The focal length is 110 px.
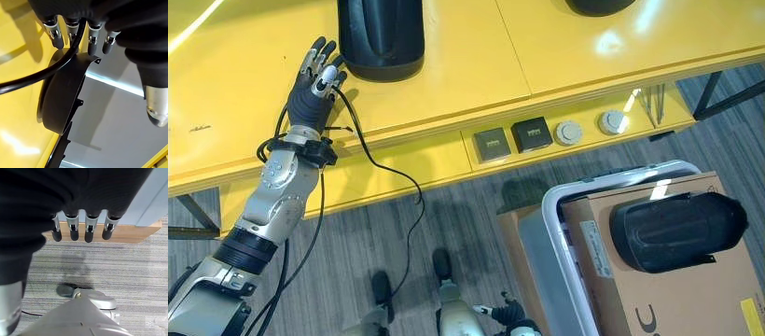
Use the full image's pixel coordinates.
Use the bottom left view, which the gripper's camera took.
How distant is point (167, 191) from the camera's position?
0.937ft

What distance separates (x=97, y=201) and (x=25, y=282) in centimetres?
7.2

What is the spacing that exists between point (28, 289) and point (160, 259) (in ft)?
2.35

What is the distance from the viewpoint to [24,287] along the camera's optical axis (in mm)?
62

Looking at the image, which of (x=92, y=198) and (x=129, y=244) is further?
(x=129, y=244)

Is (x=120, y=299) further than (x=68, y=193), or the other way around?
(x=120, y=299)

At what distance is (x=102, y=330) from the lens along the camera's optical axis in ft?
0.33

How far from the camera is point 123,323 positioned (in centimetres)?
53.8

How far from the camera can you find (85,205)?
8.7cm

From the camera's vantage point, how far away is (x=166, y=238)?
2.189ft

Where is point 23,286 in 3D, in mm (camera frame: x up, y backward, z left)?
(-20, -61, 34)

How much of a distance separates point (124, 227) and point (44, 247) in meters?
0.41

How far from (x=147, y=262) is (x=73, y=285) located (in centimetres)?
42.0

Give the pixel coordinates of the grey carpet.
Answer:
[130,270]

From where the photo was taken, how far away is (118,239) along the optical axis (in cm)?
58.0

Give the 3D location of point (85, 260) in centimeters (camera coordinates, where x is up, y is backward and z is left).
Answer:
(-4.5, -60.3, -0.6)

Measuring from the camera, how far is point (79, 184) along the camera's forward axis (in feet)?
0.20

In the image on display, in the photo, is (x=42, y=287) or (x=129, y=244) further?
(x=129, y=244)
